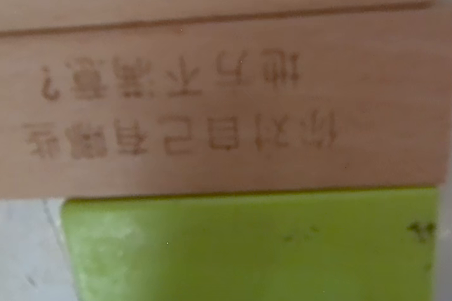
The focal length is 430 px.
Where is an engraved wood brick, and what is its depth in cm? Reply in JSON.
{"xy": [291, 102], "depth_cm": 6.1}
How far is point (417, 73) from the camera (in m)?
0.059
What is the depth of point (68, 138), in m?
0.065
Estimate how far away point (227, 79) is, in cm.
6.0
